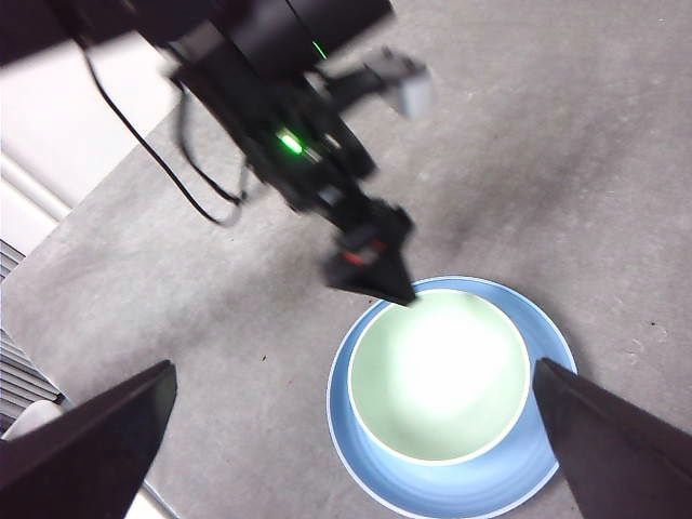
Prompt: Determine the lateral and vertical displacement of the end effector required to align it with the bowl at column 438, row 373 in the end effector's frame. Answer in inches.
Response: right: 2.8 in and down: 6.6 in

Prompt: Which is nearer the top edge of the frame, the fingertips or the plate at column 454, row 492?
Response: the fingertips

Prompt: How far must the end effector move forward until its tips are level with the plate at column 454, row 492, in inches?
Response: 6.6 in

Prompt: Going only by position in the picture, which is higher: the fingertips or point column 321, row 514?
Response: the fingertips

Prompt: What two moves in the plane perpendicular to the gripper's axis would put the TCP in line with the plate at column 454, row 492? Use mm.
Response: right: 73 mm and down: 218 mm

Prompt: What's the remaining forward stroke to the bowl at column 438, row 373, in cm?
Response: 24.4 cm

